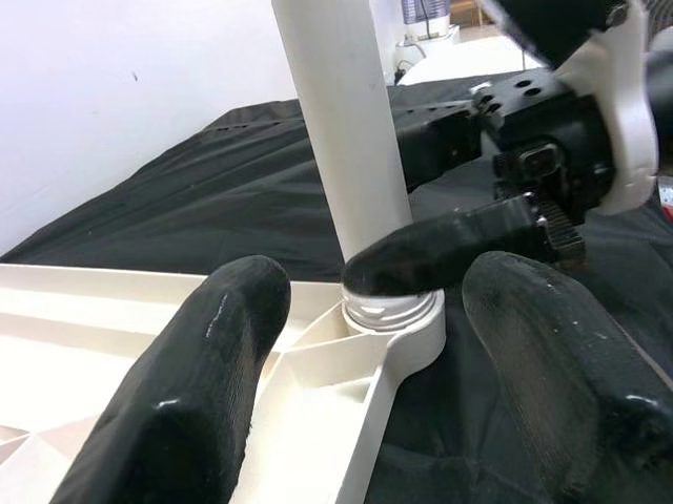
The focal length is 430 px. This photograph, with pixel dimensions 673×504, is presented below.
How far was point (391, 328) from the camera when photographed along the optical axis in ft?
0.618

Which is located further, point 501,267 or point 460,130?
point 460,130

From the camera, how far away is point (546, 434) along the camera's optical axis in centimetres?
6.7

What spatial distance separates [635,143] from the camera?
0.138 meters

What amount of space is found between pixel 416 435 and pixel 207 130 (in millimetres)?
687

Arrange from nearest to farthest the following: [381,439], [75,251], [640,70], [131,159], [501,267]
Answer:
1. [501,267]
2. [640,70]
3. [381,439]
4. [75,251]
5. [131,159]

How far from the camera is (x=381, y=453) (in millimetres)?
181

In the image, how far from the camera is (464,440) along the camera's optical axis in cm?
18.0

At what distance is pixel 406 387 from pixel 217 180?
0.408 meters

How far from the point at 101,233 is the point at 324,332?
356 millimetres

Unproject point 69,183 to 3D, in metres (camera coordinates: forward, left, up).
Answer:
(0.570, 0.362, 0.090)

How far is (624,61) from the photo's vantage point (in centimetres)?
12.9

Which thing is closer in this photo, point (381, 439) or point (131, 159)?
point (381, 439)

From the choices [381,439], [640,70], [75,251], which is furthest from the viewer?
[75,251]

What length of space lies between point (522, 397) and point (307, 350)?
0.132 metres

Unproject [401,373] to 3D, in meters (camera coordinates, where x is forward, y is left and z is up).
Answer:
(0.203, -0.030, -0.059)

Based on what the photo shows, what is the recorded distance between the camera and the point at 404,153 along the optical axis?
0.192 metres

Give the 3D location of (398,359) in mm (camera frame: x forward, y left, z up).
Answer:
(196, -27, -51)

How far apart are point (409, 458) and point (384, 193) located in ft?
0.365

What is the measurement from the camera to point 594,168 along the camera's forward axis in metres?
0.148

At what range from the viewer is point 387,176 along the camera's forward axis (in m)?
0.171

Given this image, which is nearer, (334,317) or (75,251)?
(334,317)

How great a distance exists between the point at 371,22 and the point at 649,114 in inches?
3.79
